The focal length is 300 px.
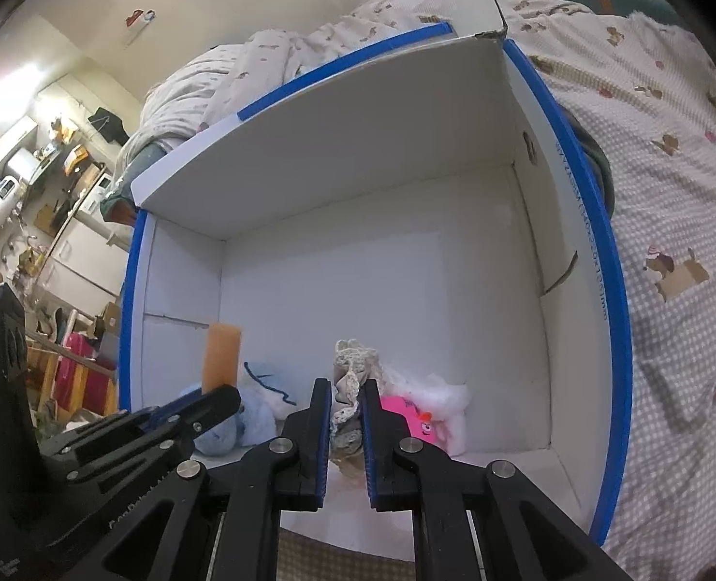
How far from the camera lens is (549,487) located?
104 millimetres

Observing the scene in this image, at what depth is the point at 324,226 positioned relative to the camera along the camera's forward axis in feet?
0.906

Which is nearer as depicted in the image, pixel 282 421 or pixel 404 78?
pixel 404 78

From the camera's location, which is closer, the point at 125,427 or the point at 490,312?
the point at 125,427

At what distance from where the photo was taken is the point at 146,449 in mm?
87

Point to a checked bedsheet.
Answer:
(677, 365)

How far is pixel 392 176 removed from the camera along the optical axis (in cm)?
23.7

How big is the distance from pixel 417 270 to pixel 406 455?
0.169m

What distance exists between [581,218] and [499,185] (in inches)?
5.46

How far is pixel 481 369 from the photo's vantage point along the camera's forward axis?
18.7cm

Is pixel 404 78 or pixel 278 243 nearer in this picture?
pixel 404 78

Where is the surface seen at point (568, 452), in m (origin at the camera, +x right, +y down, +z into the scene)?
(0.114, 0.083, 0.111)

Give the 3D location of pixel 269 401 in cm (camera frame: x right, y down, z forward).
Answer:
(-7.1, 8.8, 21.8)

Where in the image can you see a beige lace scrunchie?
(348, 375)

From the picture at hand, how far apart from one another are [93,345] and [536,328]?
213.3 centimetres

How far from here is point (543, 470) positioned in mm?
126

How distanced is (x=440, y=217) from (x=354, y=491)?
0.200 meters

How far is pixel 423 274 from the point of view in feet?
0.728

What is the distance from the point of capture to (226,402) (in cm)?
15.0
